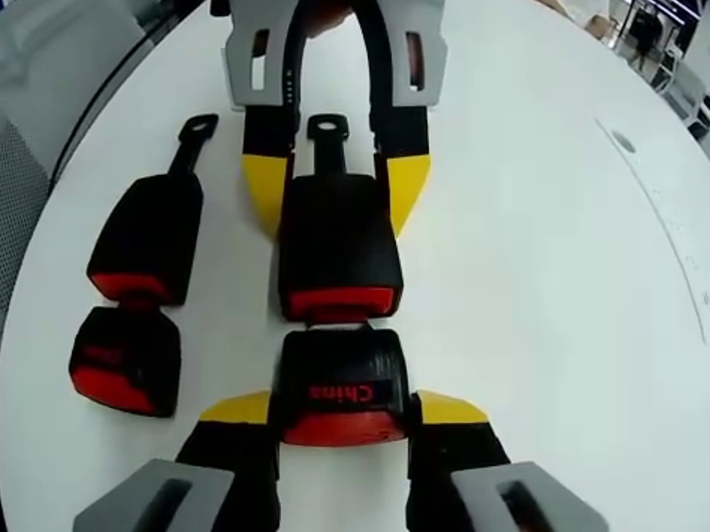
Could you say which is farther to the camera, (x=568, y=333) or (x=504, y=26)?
(x=504, y=26)

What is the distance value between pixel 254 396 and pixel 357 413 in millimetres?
36

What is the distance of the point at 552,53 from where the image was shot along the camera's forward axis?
13.90 inches

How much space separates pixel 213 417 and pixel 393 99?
0.452 feet

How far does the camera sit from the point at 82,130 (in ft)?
0.677

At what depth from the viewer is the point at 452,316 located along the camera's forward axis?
5.93 inches

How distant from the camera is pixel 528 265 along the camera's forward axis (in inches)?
6.74

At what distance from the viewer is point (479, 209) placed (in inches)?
7.39

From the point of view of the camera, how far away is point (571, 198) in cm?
21.0

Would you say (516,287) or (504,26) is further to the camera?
(504,26)

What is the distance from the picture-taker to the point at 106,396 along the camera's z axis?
0.301 ft

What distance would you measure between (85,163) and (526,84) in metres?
0.462

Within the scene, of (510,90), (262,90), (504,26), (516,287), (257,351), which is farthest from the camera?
(504,26)

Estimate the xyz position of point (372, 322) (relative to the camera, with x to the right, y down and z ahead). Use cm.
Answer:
(0.8, 2.6, 14.3)

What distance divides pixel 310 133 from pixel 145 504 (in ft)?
0.674

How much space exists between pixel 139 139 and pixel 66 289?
0.135m

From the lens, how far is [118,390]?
0.092 meters

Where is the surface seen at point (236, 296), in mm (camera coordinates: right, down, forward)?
(-56, 15, 144)

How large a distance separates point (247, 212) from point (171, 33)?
0.403m

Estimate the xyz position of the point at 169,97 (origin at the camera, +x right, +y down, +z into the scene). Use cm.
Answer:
(-16.9, -15.8, 22.8)

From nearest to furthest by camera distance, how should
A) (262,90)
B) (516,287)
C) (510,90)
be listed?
(262,90) → (516,287) → (510,90)

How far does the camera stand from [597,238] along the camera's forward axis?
0.631 feet
